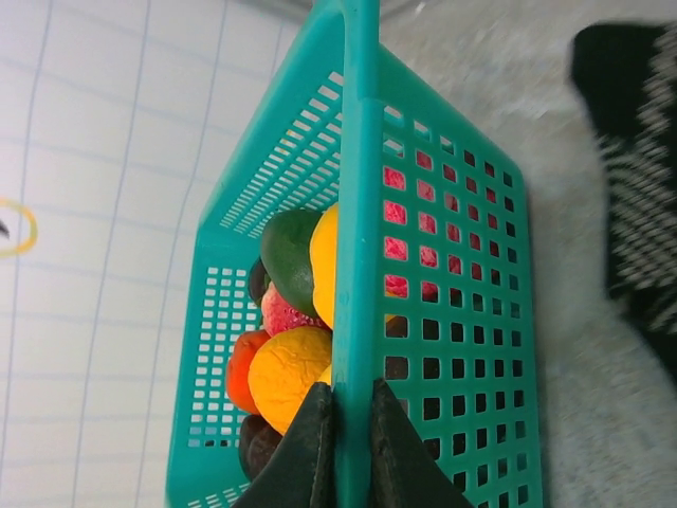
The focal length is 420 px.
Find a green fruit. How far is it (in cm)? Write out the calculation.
Position in the image: (288, 232)
Opposite edges: (288, 302), (292, 210)
Span in the image = sqrt((292 - 288)^2 + (302 - 210)^2) = 92 px
Real span: about 5.9 cm
Distance from the camera = focal length * real span / span in the image = 420 * 5.9 / 92 = 26.9 cm
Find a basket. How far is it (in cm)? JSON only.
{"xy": [344, 116], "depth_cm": 10.7}
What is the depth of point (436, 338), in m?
0.133
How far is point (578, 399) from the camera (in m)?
0.154
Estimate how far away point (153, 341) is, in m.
0.566
